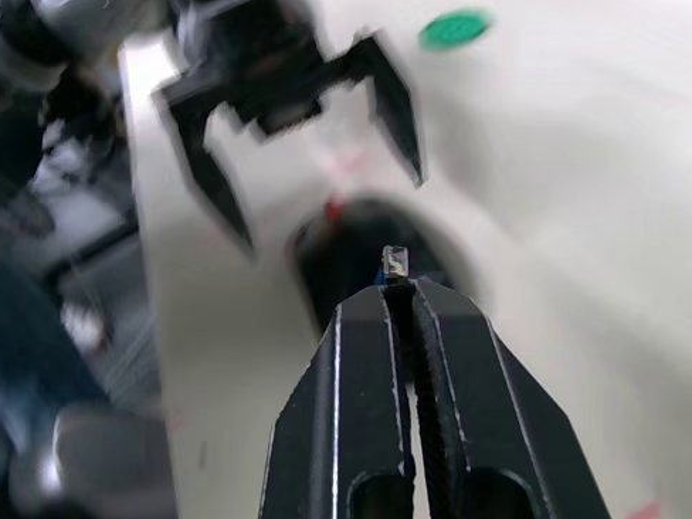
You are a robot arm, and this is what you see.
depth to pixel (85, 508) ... 35 centimeters
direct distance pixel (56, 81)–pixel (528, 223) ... 29 centimeters
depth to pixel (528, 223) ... 25 centimeters
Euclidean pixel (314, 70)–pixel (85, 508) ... 30 centimeters
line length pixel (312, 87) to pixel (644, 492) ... 20 centimeters
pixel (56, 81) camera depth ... 34 centimeters
